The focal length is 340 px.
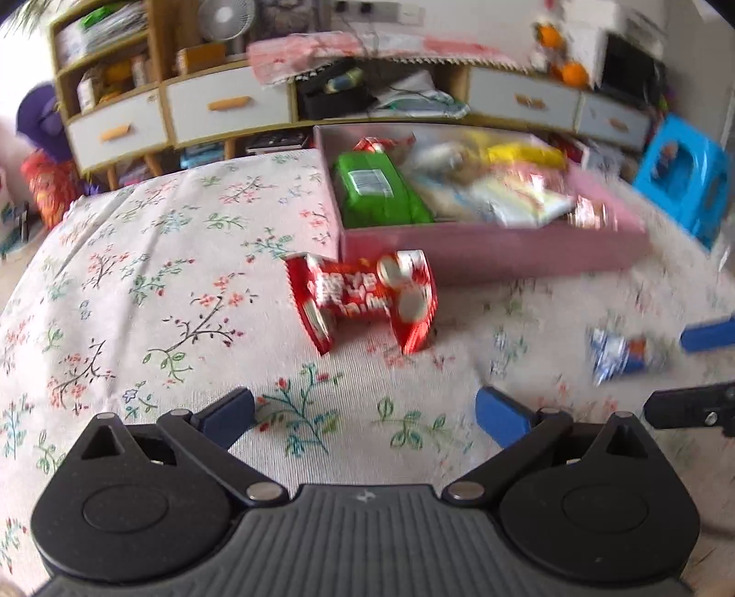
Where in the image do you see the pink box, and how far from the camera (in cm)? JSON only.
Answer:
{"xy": [483, 262], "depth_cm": 19.2}

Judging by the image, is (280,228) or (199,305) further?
(280,228)

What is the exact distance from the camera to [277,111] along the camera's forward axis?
0.846 m

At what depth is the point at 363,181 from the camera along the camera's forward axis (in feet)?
0.670

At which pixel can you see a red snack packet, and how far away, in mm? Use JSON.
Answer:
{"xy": [363, 299], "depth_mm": 157}

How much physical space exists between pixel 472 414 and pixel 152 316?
19.1 cm

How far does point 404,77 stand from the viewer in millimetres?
900

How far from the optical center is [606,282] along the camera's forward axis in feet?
0.711

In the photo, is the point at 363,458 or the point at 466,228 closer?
the point at 363,458

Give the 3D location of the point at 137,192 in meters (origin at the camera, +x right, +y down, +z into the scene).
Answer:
(-0.259, -0.137, 0.312)

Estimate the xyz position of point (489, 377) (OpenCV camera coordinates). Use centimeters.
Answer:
(6.3, 3.2, 16.1)

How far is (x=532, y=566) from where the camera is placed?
0.038 m

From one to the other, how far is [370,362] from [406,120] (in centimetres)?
98.0

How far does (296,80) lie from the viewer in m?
0.789

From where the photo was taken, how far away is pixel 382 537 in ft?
0.158

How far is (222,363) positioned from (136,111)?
103.7cm

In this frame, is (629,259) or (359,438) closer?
(359,438)

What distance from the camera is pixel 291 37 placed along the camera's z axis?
29.69 inches

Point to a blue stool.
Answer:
(680, 179)

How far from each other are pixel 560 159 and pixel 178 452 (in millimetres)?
366
